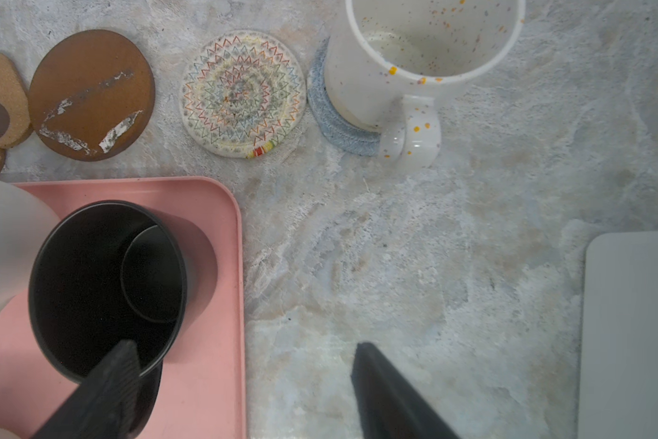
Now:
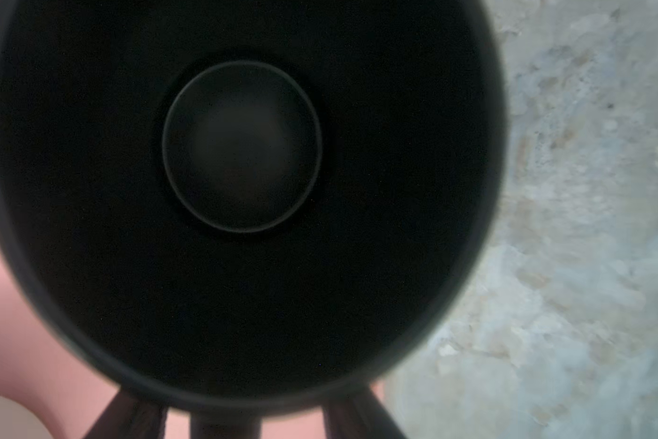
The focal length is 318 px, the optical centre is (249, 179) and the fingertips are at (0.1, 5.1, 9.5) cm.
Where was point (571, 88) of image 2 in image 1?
[360, 235]
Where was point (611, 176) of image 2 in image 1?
[392, 289]
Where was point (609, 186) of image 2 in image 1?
[392, 296]
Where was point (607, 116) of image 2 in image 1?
[384, 251]
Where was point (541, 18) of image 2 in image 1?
[336, 195]
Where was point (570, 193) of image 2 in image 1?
[368, 300]
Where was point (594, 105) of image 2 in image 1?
[375, 245]
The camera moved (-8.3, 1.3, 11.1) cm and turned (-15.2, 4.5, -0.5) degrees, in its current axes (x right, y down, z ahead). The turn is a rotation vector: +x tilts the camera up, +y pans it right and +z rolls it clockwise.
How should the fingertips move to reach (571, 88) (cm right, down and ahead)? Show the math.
Match in image 1: (360, 235)
Lens distortion: small
With the camera's turn undone = (360, 235) rotated by (15.2, -4.5, 0.5) degrees = (331, 150)
Disparity in x = 331 - 571 = -240 px
Pixels from centre = 331 - 249 = 82 px
Depth = (focal length × move right - pixels from centre × move ahead) / disparity = (318 × (-8.3) - 82 × 11.1) / (-240) = (-2639.4 - 910.2) / (-240) = -3549.6 / (-240) = 14.8 cm
Right of the camera ≈ 15.1 cm
Down from the camera ≈ -3.9 cm
From the fingertips = (right, down, depth) - fingertips = (15.1, -3.9, 14.8) - (0.1, 5.1, 9.5) = (15.0, -9.0, 5.3) cm
Would the fingertips close on that exact spot? no
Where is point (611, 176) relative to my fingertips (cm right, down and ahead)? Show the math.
Match in image 1: (392, 289)
Lens distortion: small
With the camera's turn undone = (392, 289) rotated by (15.2, -4.5, 0.5) degrees = (356, 200)
Disparity in x = 356 - 611 = -255 px
Pixels from centre = 356 - 249 = 107 px
Depth = (focal length × move right - pixels from centre × move ahead) / disparity = (318 × (-8.3) - 107 × 11.1) / (-255) = (-2639.4 - 1187.7) / (-255) = -3827.1 / (-255) = 15.0 cm
Right of the camera = (x - centre x) × depth / focal length = (611 - 249) × 15.0 / 318 = 17.1 cm
Down from the camera = (y - centre y) × depth / focal length = (176 - 179) × 15.0 / 318 = -0.1 cm
From the fingertips = (right, down, depth) - fingertips = (17.1, -0.1, 15.0) - (0.1, 5.1, 9.5) = (17.0, -5.2, 5.5) cm
Would the fingertips close on that exact spot? no
